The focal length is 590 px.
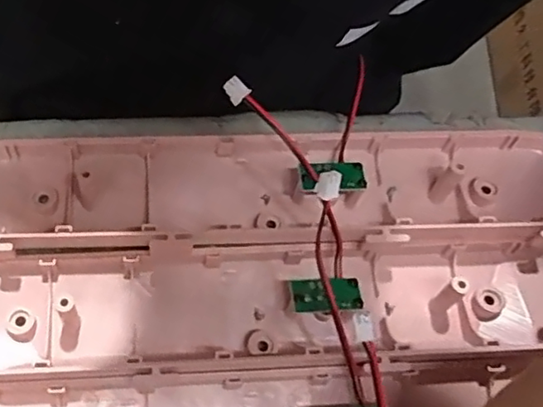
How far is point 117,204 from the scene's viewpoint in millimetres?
269

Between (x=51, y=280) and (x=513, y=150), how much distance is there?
0.756 ft

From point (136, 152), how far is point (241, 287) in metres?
0.080

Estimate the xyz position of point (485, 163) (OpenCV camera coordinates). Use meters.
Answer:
(0.101, -0.020, 0.309)

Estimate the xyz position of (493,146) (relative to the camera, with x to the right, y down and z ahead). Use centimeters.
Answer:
(10.6, -2.9, 31.4)

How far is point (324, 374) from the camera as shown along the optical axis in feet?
0.836

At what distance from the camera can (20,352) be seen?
0.796 feet

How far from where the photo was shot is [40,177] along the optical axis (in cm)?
26.3

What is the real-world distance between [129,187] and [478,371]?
173 mm

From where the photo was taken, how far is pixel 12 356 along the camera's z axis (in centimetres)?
24.1

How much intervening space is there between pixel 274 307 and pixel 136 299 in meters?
0.063

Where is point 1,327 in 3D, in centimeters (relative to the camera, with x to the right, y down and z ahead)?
(-11.9, 5.5, 24.2)

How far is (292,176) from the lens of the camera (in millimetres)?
288

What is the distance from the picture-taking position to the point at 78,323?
0.824 feet

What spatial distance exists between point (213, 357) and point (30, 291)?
88 mm

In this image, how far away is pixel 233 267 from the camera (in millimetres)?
268

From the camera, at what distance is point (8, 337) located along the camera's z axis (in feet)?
0.793

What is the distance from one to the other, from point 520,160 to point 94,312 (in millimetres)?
216
